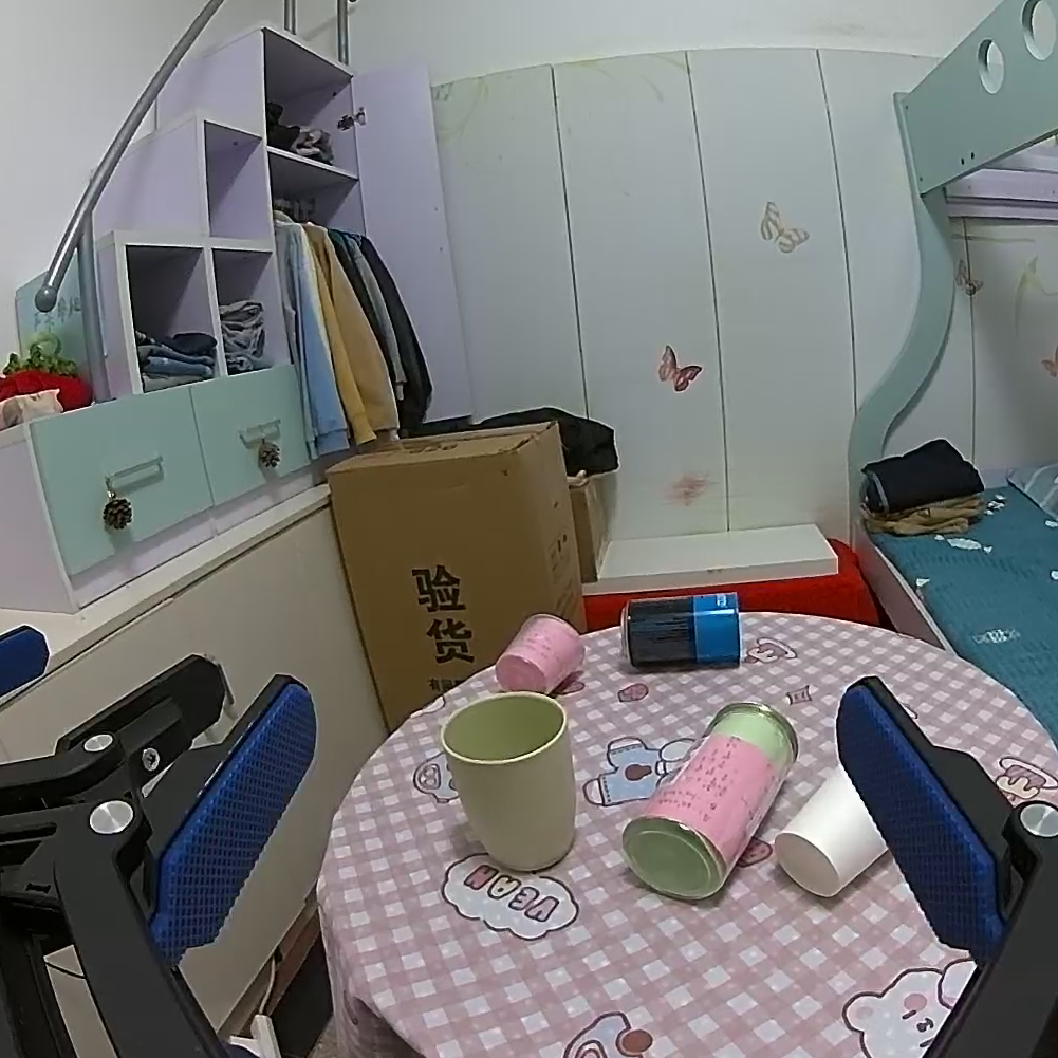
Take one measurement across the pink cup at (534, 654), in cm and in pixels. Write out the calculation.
Actual size ≈ 6.2 cm
Opposite edges: (513, 640), (567, 678)
Size in pixels = √((567 − 513)² + (678 − 640)²) = 66 px
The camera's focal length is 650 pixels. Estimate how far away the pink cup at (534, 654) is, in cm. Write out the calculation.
Depth = focal length × actual size / size in pixels = 650 × 6.2 / 66 = 61.1 cm
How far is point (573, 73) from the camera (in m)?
1.623
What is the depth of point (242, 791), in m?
0.081
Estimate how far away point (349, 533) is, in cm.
130.2
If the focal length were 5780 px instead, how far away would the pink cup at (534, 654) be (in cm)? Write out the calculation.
Depth = focal length × actual size / size in pixels = 5780 × 6.2 / 66 = 543.0 cm
